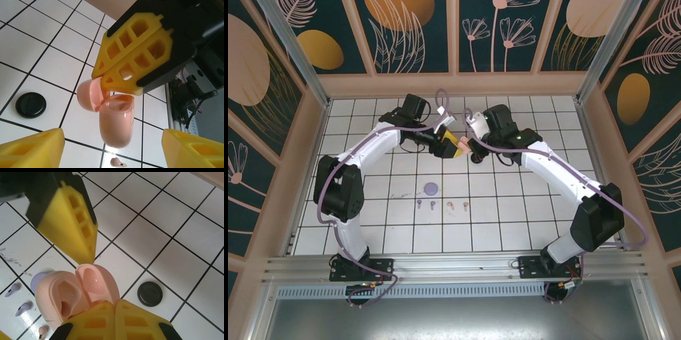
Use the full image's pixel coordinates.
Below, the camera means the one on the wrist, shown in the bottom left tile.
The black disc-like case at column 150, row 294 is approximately 5 centimeters in width.
